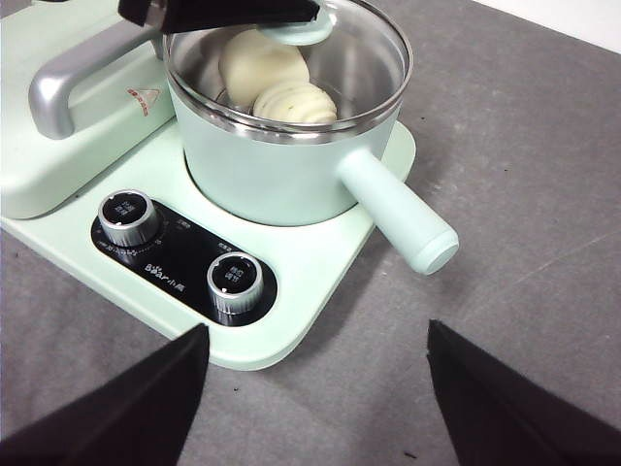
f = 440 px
Query: If the gripper is at the image centre, which way, left or right, must it move in the image to reach the chrome handle?
Result: left
Query: If a grasp were aimed at the exact centre of this view, on which side of the chrome handle would the gripper close, left or right?
Result: right
